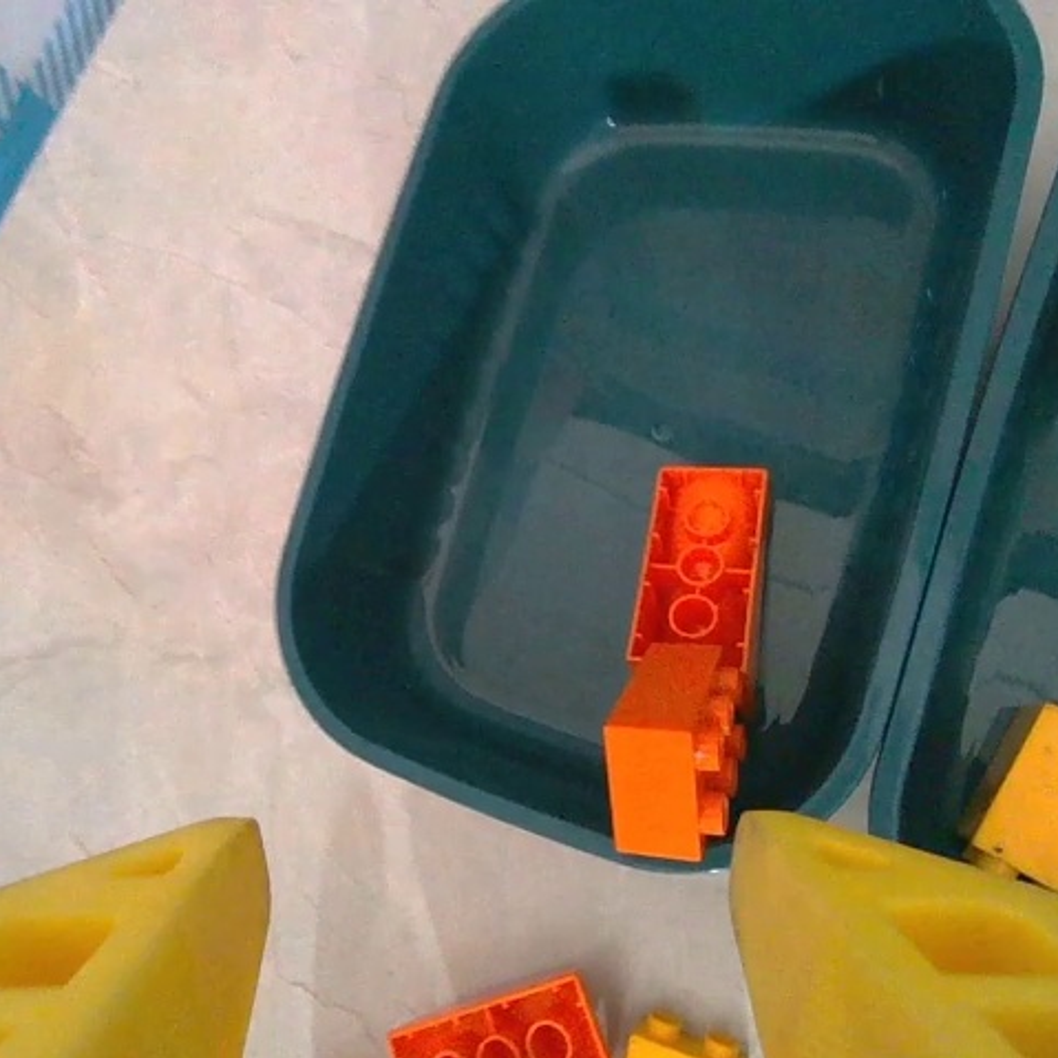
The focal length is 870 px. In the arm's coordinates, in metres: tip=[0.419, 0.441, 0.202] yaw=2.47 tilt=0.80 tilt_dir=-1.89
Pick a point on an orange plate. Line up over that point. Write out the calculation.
Orange plate: at (504, 1023)
Where the gripper would land: (658, 817)
Gap right in the picture: about -0.059 m
Gap up in the picture: about -0.059 m
Picture right, in the arm's axes = (cos(yaw), sin(yaw)) = (cos(2.47), sin(2.47)) = (-0.783, 0.622)
Picture up, in the arm's axes = (-sin(yaw), cos(yaw)) = (-0.622, -0.783)
Move = gap right * picture right + gap up * picture up = -0.059 * (-0.783, 0.622) + (-0.059) * (-0.622, -0.783) = (0.083, 0.009) m
New position = tip + move = (0.419, 0.441) + (0.083, 0.009) = (0.502, 0.450) m
Length of the move = sqrt(0.083^2 + 0.009^2) = 0.083 m
Lined up before moving (within 0.02 m)? 0.083 >= 0.02, so no
